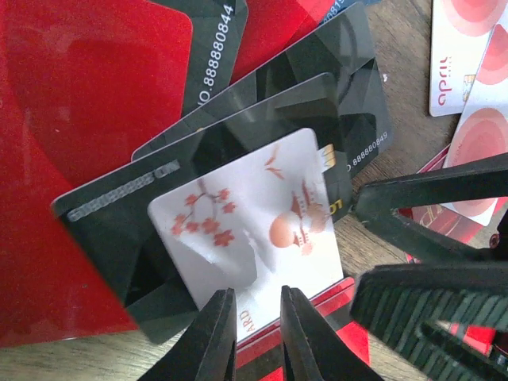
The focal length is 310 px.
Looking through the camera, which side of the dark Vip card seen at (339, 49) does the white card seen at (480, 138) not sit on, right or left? Left.
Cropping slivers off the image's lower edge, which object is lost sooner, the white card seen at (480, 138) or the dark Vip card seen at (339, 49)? The white card.
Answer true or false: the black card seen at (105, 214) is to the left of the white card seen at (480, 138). True.
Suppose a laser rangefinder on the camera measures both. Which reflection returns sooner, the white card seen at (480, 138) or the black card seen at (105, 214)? The black card.
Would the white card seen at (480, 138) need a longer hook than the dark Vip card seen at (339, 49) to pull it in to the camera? Yes.
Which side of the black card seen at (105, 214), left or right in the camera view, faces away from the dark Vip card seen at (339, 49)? Left.
